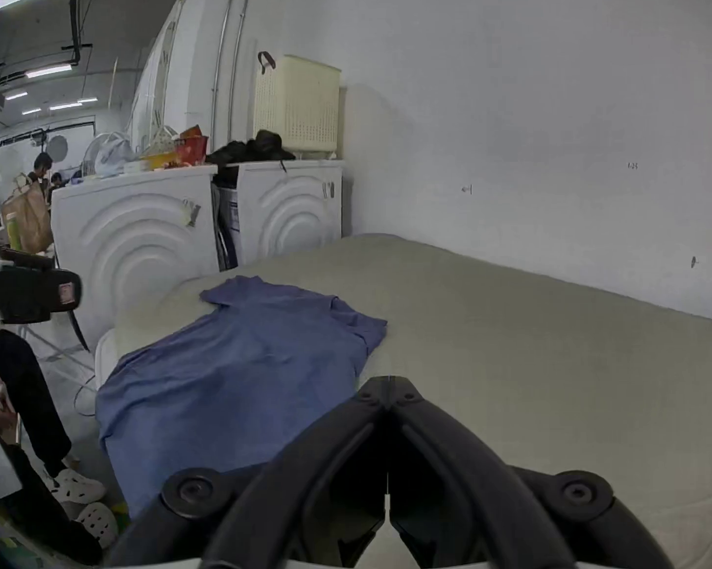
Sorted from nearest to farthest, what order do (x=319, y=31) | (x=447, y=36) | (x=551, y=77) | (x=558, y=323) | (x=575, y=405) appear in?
(x=575, y=405), (x=558, y=323), (x=551, y=77), (x=447, y=36), (x=319, y=31)

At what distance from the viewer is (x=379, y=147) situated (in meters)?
1.226

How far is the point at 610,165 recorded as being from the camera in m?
0.610

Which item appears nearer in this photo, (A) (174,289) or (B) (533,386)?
(B) (533,386)

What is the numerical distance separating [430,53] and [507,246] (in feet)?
3.002

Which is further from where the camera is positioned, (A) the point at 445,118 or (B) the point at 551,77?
(A) the point at 445,118

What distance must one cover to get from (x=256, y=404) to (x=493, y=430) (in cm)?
33.9

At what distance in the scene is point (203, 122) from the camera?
4.519 feet

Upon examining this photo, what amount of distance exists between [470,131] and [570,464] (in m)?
1.105

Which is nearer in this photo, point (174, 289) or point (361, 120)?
point (174, 289)

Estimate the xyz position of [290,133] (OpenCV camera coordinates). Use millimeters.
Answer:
(-303, -641, 1069)

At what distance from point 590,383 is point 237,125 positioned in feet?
6.876

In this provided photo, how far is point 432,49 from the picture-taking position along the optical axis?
87.8 centimetres

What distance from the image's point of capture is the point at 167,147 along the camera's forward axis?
2.845ft

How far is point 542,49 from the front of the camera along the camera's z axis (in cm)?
59.9

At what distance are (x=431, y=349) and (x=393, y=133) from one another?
104.7 centimetres

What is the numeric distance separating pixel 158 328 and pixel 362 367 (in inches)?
18.78

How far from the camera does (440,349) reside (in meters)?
0.498

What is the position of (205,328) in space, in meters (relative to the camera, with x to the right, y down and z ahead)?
(-0.330, 0.101, 0.555)

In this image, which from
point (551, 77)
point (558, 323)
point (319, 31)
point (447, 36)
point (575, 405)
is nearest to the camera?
point (575, 405)

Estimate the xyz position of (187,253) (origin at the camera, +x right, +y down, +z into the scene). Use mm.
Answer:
(-578, -90, 841)

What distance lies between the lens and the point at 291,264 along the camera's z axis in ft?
2.958

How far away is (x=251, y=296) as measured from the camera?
68.6 cm
